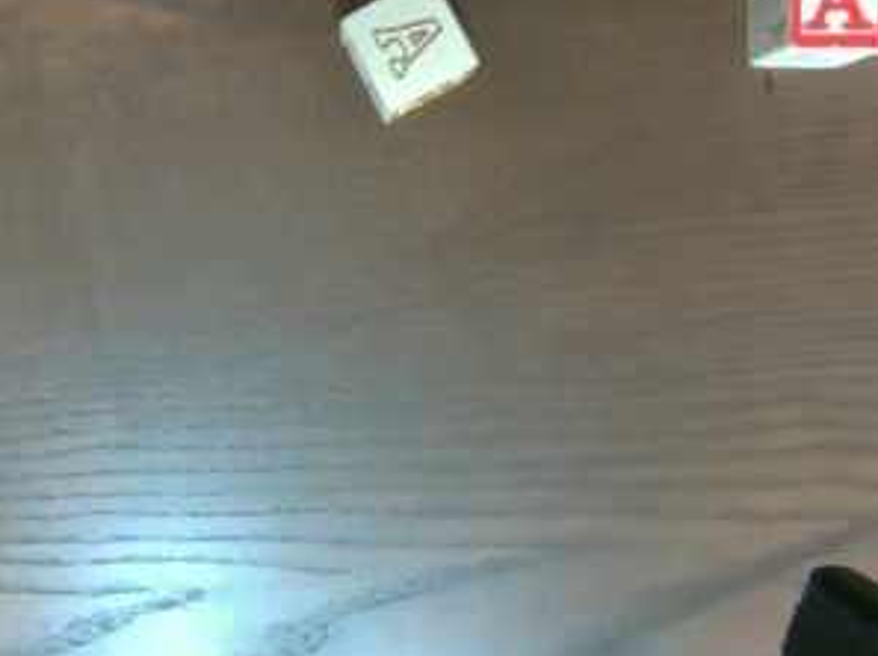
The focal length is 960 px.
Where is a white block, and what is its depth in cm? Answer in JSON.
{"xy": [403, 36], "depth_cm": 27.4}
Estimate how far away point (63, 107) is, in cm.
30.4
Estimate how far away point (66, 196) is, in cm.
30.5
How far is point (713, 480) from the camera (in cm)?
30.9
